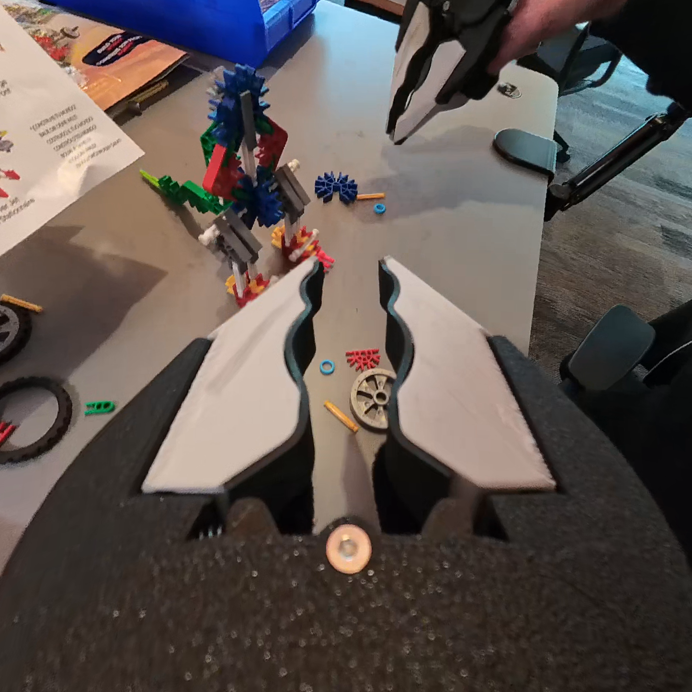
- the depth at point <422, 315>?
A) 2.5 inches
B) 4.0 inches
- B
- Distance of point <468, 383> from the lens?
A) 3.2 inches
B) 1.1 inches
C) 0.7 inches
D) 1.9 inches
- A
- Give the depth of point <670, 237> relative to the camera.
A) 73.5 inches
B) 145.0 inches
C) 18.9 inches
D) 37.3 inches
- A
- is the camera less than 20 inches away from point <105, 193>
A) Yes
B) No
- A
